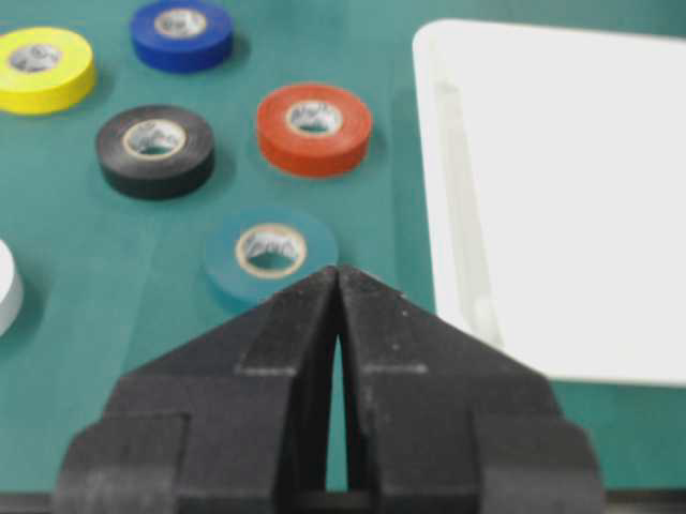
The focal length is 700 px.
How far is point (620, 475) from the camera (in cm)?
31.8
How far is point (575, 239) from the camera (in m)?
0.413
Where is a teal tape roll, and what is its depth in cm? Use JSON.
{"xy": [265, 248], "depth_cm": 38.9}
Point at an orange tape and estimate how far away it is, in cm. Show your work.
Location: (313, 125)
Endpoints: (257, 130), (371, 130)
Size in the image = 371 - 257 = 114 px
Actual size ≈ 7.2 cm
Depth = focal length · actual size / size in the image = 700 · 7.2 / 114 = 44.2 cm
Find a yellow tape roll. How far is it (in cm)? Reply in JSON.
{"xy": [46, 63], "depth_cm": 48.0}
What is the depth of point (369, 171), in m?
0.444
